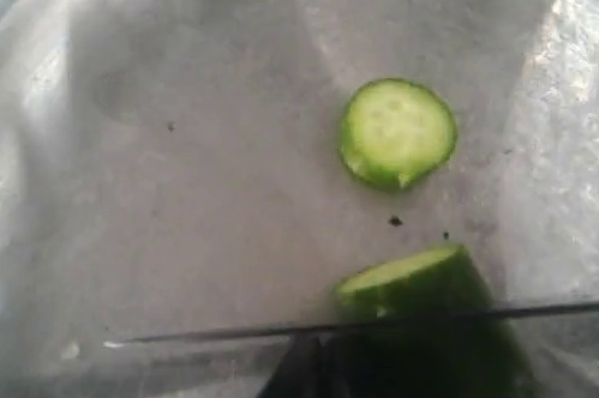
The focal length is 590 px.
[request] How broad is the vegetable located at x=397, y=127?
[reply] ~2.9 cm.
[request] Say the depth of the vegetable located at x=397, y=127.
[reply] ~14.1 cm.
